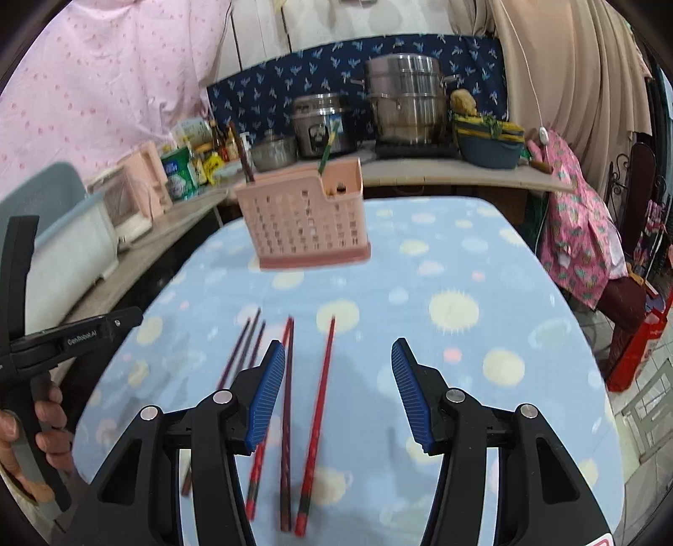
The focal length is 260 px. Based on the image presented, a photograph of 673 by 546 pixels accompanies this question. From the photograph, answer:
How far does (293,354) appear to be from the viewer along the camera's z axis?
0.276 metres

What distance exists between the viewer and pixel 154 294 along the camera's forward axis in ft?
1.918

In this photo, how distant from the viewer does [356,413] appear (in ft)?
0.695

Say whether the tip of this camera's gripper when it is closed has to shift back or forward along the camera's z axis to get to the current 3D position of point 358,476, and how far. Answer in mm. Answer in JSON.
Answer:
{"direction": "forward", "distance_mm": 35}

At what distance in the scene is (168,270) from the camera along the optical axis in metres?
0.626

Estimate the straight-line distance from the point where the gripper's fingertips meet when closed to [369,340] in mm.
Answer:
151

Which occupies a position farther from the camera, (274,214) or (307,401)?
(274,214)

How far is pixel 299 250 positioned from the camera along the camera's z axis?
1.272ft

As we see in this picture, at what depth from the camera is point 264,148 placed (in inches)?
32.64

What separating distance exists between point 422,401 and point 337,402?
167 mm

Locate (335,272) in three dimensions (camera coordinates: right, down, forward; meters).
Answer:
(-0.005, -0.014, 0.380)

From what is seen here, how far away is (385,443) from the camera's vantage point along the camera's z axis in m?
0.183

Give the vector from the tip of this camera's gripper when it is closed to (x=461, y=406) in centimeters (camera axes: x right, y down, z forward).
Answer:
(3.7, 0.2, -6.1)

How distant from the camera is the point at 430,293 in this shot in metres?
0.312

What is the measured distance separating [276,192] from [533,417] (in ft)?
1.155

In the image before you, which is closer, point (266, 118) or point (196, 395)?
point (196, 395)

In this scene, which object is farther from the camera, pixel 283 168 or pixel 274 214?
pixel 283 168

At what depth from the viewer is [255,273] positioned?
0.419m

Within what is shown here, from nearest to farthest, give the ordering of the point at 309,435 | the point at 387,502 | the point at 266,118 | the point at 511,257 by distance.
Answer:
the point at 387,502 → the point at 309,435 → the point at 511,257 → the point at 266,118

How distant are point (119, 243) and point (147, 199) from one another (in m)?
0.211

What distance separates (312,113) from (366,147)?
11.64 inches

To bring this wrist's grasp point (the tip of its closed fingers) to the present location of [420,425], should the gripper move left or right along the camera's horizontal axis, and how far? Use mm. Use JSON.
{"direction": "right", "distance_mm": 25}

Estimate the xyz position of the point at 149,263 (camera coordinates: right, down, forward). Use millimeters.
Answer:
(-388, -38, 434)

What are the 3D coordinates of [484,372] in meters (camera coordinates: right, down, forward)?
(0.141, 0.087, 0.212)

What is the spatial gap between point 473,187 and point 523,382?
1.986 feet

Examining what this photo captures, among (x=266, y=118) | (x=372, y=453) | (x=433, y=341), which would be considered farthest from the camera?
(x=266, y=118)

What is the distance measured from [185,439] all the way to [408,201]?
1.900 feet
